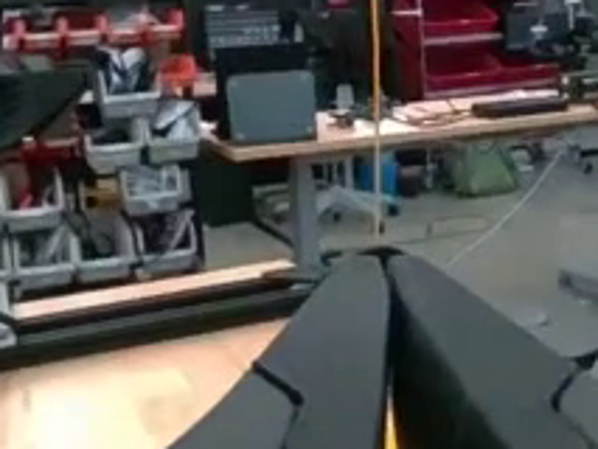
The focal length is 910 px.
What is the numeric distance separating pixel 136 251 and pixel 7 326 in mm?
1462

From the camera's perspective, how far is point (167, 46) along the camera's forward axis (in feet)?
7.16

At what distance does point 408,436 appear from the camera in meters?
0.09

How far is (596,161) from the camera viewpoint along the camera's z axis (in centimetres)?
457.9

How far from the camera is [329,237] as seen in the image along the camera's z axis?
3639 millimetres

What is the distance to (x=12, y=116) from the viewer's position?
58.9 cm

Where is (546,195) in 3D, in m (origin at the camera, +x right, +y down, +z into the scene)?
(1.152, -0.144, 4.253)

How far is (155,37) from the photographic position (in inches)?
84.74

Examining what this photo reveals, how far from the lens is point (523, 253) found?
349.3cm

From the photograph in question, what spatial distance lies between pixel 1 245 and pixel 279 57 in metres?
0.80

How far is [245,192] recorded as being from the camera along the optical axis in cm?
396.2

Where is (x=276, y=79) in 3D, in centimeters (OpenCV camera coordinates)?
(-5.4, -35.3, 218.8)

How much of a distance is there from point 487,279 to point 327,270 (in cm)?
250.6

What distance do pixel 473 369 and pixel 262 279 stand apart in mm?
807

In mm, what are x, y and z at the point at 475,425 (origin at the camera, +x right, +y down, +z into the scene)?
(14, 15, 72)

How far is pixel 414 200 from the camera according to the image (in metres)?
4.25
